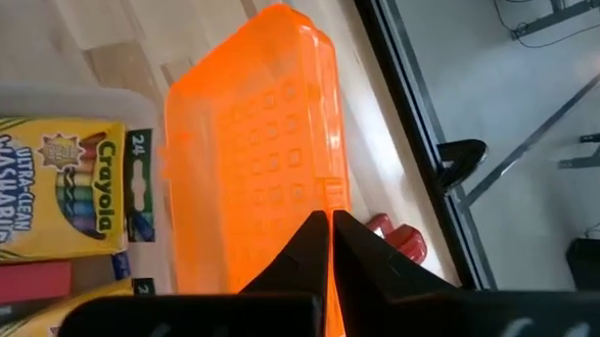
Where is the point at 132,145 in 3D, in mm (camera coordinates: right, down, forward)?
(-106, -15, 209)

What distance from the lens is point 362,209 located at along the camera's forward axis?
34.1cm

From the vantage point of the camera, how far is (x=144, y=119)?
0.235 m

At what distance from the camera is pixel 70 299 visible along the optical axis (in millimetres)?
193

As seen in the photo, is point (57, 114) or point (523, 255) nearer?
point (57, 114)

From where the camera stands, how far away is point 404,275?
0.064m

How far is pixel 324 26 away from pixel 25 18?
24.6cm

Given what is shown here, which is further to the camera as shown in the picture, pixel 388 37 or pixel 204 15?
pixel 388 37

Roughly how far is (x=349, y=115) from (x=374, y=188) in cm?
8.2

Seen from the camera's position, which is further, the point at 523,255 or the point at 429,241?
the point at 523,255

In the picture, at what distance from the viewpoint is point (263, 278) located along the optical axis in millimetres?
63

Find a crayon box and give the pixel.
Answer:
(54,188)

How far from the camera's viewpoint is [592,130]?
2.734 metres

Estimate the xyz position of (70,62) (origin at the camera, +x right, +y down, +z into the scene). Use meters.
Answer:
(-0.150, -0.069, 0.213)

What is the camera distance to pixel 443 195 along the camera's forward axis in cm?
41.5

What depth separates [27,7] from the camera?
0.669 ft

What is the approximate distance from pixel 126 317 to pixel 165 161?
208 mm

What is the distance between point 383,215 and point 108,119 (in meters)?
0.264
